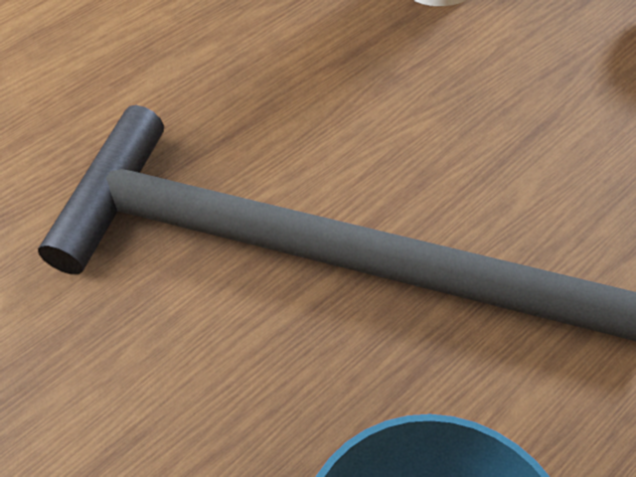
**Question:** Give the depth of the hammer @ (x=311, y=238) relative to the camera. Tell me briefly.
**Answer:** Looks like 431 millimeters.

**Question:** I need to know if pixel (x=465, y=387) is closer than 200 millimeters to the camera. Return a boolean.
**Answer:** false

**Question:** Which is farther away in this picture, pixel (x=233, y=43) or pixel (x=134, y=201)? Tell me briefly.
**Answer:** Pixel (x=233, y=43) is the farther one.

